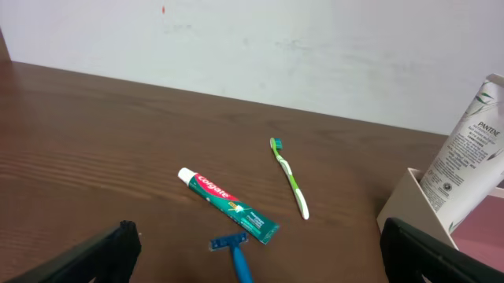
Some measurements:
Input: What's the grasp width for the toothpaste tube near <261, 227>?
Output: 2.3 centimetres
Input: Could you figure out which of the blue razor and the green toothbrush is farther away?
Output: the green toothbrush
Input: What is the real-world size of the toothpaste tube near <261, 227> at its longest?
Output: 14.5 centimetres
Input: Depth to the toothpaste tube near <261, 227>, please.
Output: 29.2 centimetres
